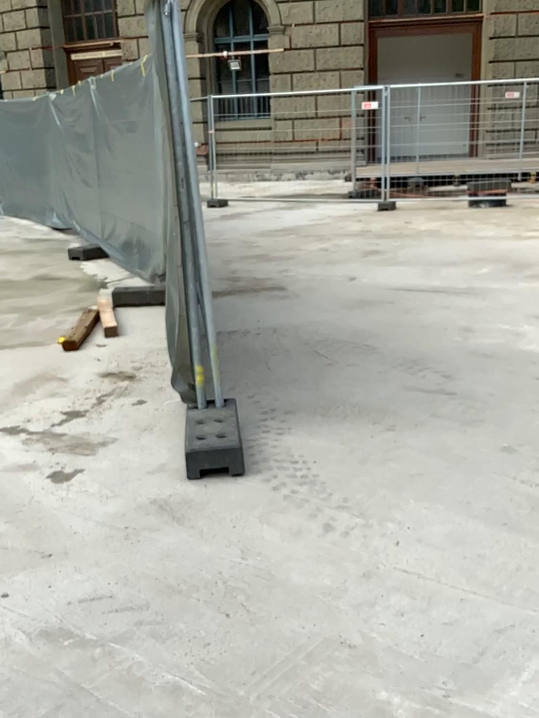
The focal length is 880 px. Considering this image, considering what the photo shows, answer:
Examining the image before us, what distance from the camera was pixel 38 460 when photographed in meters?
3.90

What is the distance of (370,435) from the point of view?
4094 mm

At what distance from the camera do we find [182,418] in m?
4.10

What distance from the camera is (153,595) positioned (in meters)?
2.76

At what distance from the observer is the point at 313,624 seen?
259cm

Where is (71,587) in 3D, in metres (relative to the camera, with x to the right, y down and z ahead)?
(-0.65, 0.74, 2.81)

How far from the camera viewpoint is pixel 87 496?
11.5ft

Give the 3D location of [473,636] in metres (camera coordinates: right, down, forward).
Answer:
(0.59, 0.80, 2.49)

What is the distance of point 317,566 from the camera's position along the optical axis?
2923 mm

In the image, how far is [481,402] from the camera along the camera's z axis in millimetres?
4513

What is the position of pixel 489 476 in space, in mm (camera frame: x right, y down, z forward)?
(908, 486, 3604)

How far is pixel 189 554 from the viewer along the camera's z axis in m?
3.03
